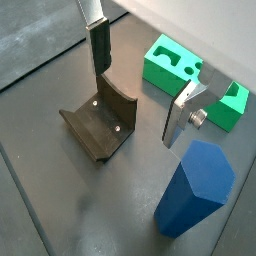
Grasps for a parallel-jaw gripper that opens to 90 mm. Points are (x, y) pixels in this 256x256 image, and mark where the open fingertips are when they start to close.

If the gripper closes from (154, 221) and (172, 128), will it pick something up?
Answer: No

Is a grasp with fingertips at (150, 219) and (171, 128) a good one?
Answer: No

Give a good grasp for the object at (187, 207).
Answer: [[171, 154], [223, 221]]

